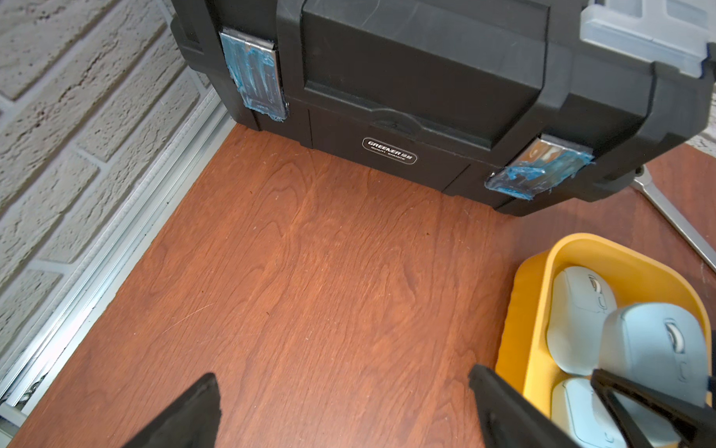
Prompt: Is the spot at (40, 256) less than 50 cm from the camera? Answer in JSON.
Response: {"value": true}

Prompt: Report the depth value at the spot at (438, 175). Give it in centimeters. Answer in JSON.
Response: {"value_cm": 30.4}

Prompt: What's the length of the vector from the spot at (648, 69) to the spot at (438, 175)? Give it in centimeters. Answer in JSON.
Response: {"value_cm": 16.6}

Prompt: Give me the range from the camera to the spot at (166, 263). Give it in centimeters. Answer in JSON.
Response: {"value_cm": 28.9}

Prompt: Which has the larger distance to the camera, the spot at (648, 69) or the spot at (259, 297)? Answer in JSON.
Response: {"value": "spot at (259, 297)"}

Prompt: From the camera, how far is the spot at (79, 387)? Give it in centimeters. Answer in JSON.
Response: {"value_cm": 25.1}

